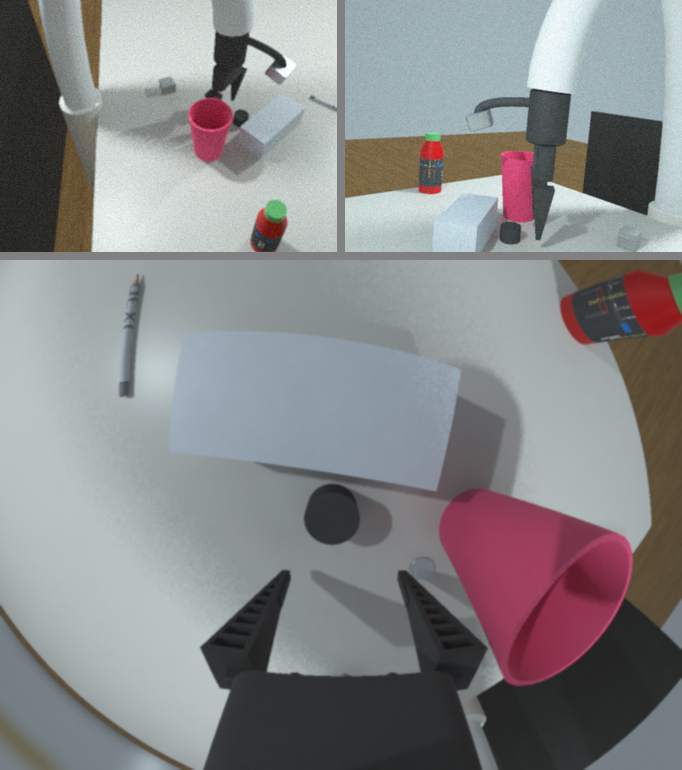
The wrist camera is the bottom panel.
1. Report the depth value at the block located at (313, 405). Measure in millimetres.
106
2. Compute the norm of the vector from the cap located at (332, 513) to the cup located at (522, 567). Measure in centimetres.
10.0
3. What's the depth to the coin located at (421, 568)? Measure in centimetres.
18.7
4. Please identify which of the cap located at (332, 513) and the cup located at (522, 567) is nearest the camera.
cup
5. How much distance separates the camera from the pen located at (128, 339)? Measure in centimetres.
12.0
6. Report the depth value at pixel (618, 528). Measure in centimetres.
18.7
